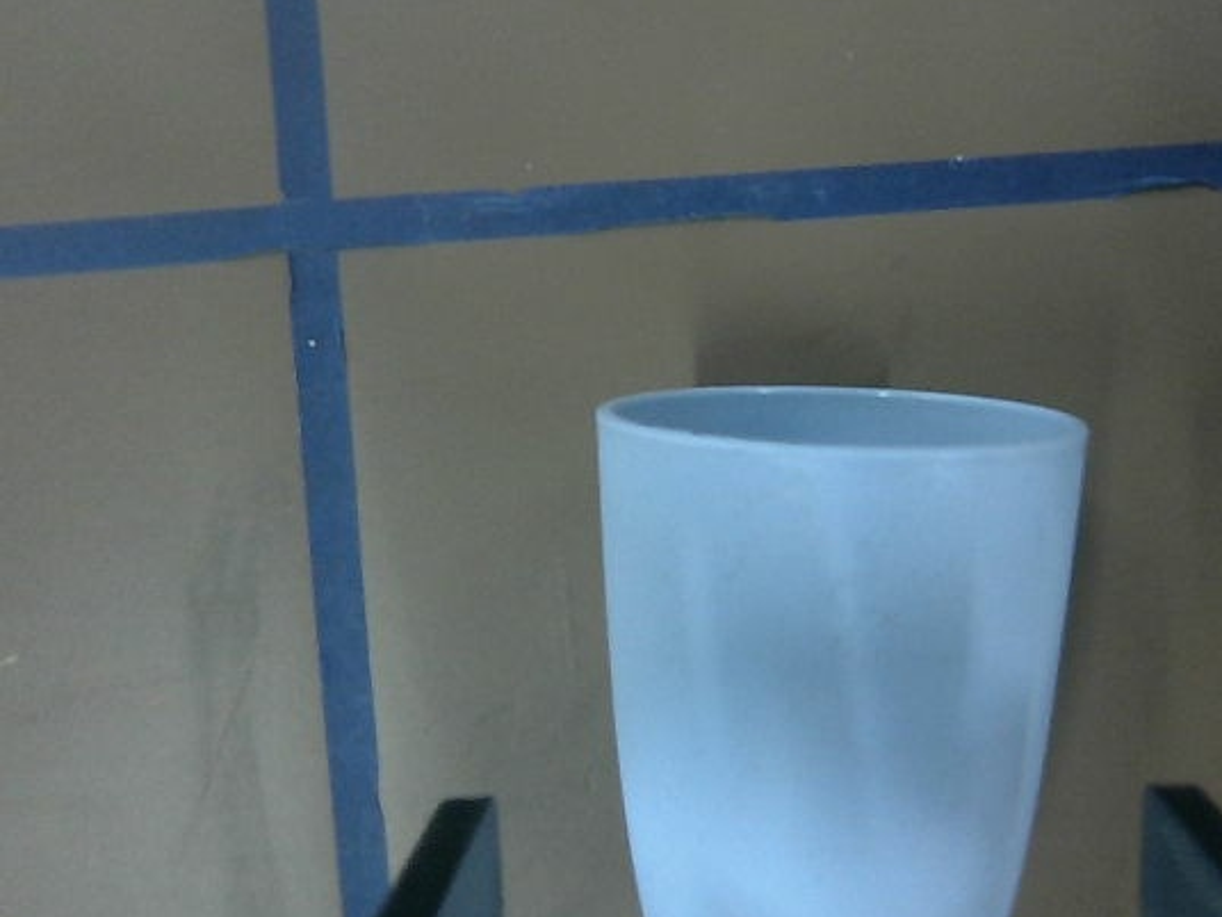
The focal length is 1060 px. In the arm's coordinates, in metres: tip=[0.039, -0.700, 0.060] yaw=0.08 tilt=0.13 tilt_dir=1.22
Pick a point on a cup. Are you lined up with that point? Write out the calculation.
Cup: at (837, 562)
Where the gripper would land: (813, 816)
Gap right in the image ≈ 0.004 m
Gap up in the image ≈ 0.039 m
Image right, in the arm's axes = (cos(yaw), sin(yaw)) = (cos(0.08), sin(0.08)) = (0.997, 0.080)
Image up, in the arm's axes = (-sin(yaw), cos(yaw)) = (-0.080, 0.997)
Move = gap right * image right + gap up * image up = 0.004 * (0.997, 0.080) + 0.039 * (-0.080, 0.997) = (0.001, 0.039) m
Target = tip + move = (0.039, -0.700) + (0.001, 0.039) = (0.040, -0.661) m
Length of the move = sqrt(0.001^2 + 0.039^2) = 0.039 m
Lined up (within 0.02 m)? 0.039 >= 0.02, so no
